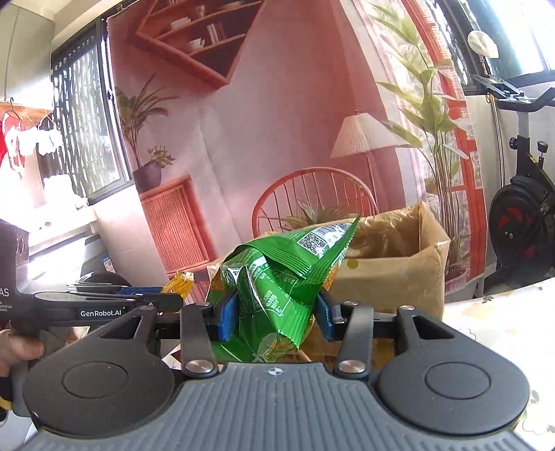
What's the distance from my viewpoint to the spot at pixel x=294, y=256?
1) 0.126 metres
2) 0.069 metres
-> 1
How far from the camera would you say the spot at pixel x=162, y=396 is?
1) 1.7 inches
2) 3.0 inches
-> 1
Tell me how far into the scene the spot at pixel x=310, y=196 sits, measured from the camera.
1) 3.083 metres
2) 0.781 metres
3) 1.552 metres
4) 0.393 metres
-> 2
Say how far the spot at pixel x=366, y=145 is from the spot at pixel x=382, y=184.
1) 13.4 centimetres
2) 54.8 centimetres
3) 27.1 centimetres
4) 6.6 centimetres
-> 1
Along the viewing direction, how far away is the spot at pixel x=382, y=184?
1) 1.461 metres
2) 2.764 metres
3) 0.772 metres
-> 3
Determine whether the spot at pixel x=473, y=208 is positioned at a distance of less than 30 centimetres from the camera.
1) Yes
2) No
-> 2
